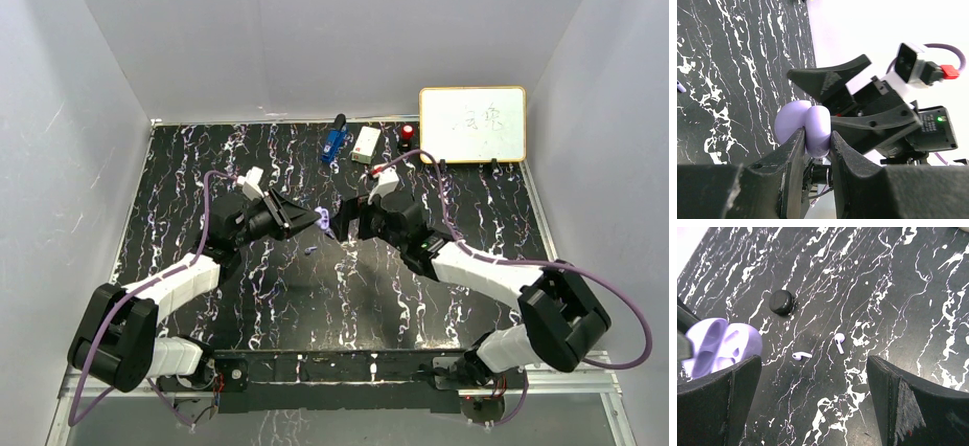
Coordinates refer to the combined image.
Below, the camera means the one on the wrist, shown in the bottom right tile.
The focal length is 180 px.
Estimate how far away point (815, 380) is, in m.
0.289
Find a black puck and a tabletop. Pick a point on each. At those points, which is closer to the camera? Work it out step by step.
Black puck: at (782, 303), depth ≈ 33.1 cm
Tabletop: at (905, 296), depth ≈ 27.5 cm
Comparison: 27.5 < 33.1
Closer to the camera: tabletop
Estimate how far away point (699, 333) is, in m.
0.118
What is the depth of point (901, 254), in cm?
29.5
